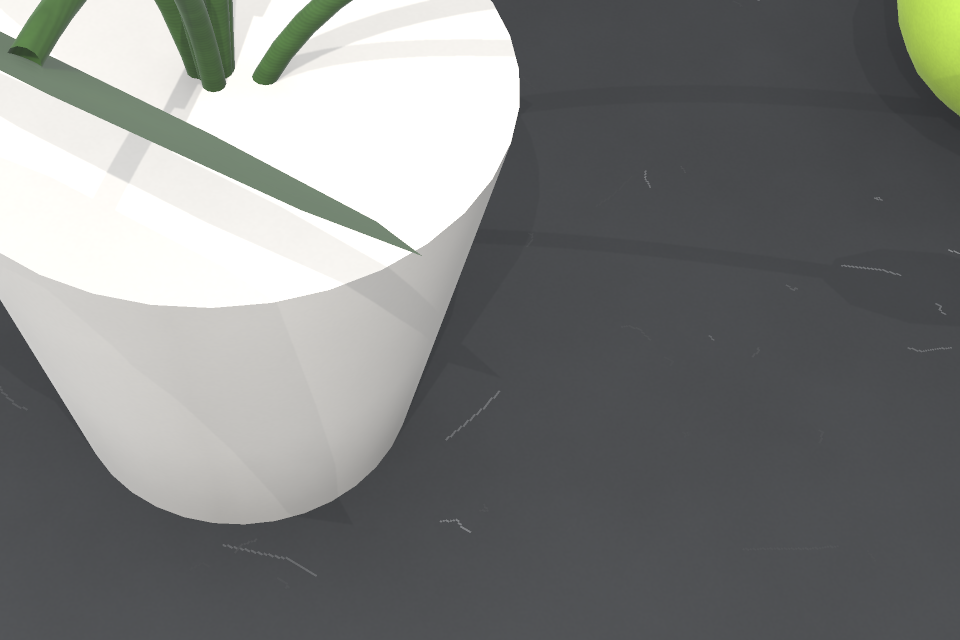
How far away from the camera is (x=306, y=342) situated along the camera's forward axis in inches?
9.04

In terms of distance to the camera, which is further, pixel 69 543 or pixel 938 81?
pixel 938 81

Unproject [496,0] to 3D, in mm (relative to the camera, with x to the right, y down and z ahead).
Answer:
(4, -86, 396)

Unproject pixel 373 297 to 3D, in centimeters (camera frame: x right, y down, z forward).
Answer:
(-1.6, -0.3, 22.7)

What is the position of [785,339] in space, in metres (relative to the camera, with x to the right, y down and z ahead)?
(0.069, 0.004, 0.333)

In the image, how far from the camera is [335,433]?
0.267 m

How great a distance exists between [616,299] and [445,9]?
0.330 feet

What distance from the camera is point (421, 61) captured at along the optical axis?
0.248m

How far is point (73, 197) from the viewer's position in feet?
0.735

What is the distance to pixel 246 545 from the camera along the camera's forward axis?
291mm

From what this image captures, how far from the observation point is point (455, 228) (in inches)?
9.06

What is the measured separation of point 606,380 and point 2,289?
13.7 centimetres

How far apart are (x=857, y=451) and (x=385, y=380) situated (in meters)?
0.113

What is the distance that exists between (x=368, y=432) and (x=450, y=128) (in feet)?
0.222

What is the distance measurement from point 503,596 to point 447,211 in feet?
0.307

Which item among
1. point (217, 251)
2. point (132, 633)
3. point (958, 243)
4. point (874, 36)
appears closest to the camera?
point (217, 251)

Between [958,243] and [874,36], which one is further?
[874,36]

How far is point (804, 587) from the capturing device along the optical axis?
29.5cm

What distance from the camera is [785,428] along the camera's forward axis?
31.8cm

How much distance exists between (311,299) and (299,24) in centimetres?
4.6

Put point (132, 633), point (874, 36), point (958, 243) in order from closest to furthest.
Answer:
1. point (132, 633)
2. point (958, 243)
3. point (874, 36)

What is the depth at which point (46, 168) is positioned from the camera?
8.95 inches
